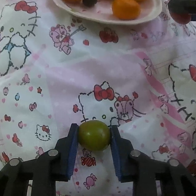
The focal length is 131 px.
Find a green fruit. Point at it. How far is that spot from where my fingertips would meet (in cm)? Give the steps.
Where the fingertips would meet: pixel (93, 129), depth ~ 13.1 cm
Green fruit: pixel (94, 135), depth ~ 10.8 cm
Forward = object depth - fingertip depth = 10.8 - 13.1 = -2.3 cm
Right of the fingertips ~ 0.1 cm
Down from the fingertips ~ 0.0 cm
Total distance = sqrt(forward**2 + right**2 + down**2) = sqrt((-2.3)**2 + 0.1**2 + 0.0**2) = 2.3 cm
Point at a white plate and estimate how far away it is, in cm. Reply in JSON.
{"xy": [153, 13], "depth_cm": 16.2}
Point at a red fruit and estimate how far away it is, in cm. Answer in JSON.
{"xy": [180, 18], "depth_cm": 10.3}
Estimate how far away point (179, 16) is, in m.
0.103
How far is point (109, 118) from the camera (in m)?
0.143
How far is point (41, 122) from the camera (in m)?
0.129
